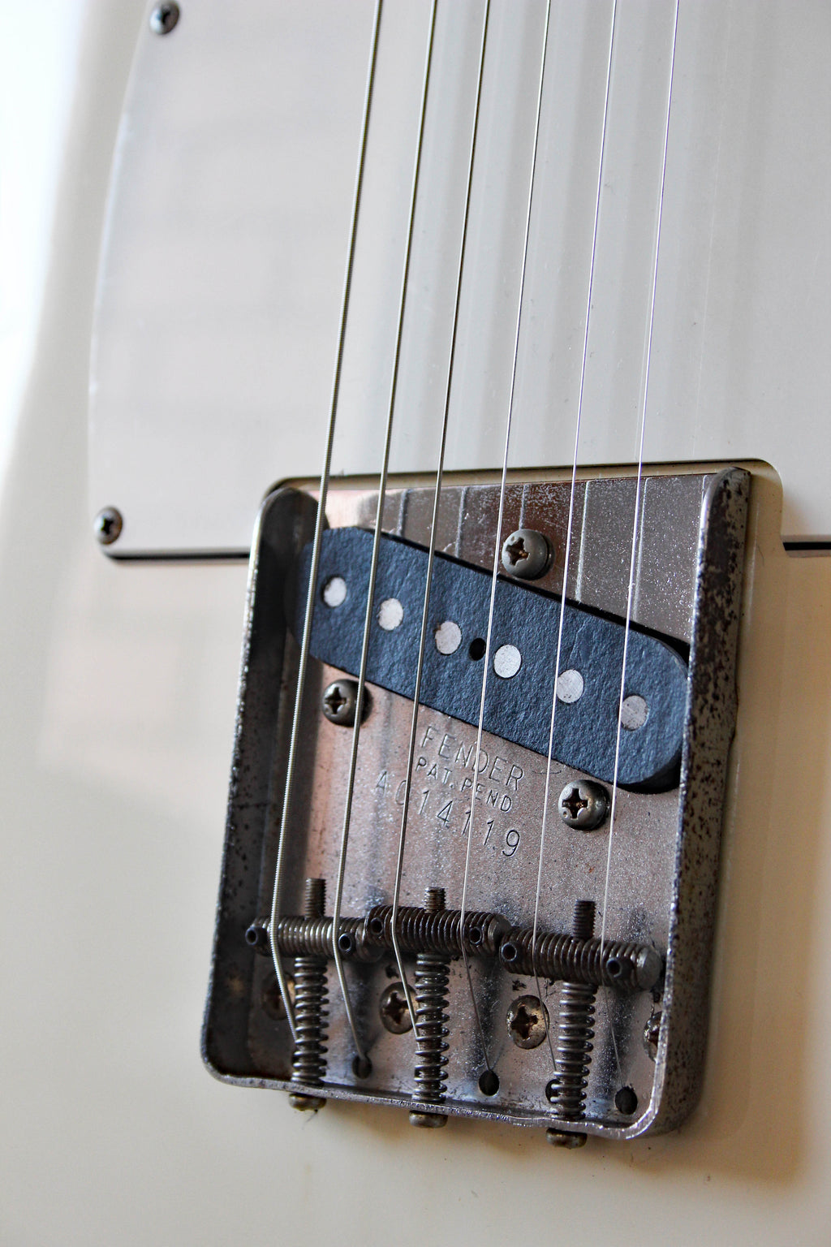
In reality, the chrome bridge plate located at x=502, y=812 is 8 centimeters wide.
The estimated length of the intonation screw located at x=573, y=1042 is 4 centimeters.
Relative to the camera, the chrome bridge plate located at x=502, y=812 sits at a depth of 32 centimeters.
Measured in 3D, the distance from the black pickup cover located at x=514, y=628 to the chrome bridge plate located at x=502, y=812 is 3 centimeters.
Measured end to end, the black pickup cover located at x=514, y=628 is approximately 7 centimeters.
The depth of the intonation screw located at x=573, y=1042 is 30 centimeters.
